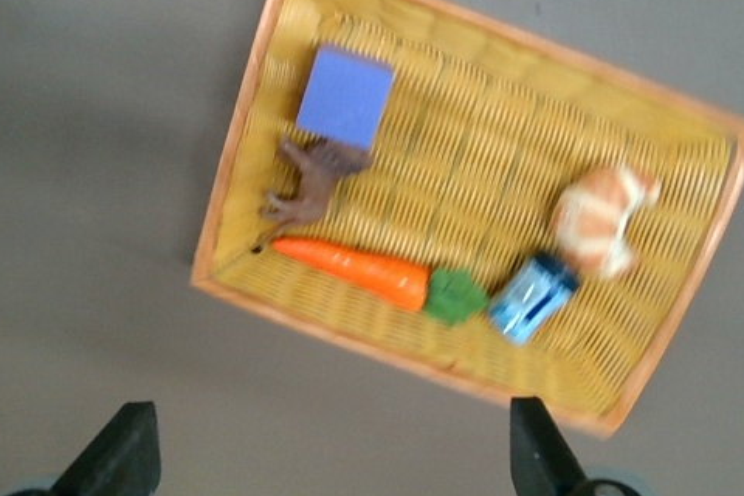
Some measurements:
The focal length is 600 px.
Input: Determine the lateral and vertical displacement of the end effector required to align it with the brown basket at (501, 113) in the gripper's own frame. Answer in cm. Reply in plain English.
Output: You'd move 12.2 centimetres right and 8.4 centimetres up.
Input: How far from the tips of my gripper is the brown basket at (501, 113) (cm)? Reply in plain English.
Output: Close to 39.0 centimetres.
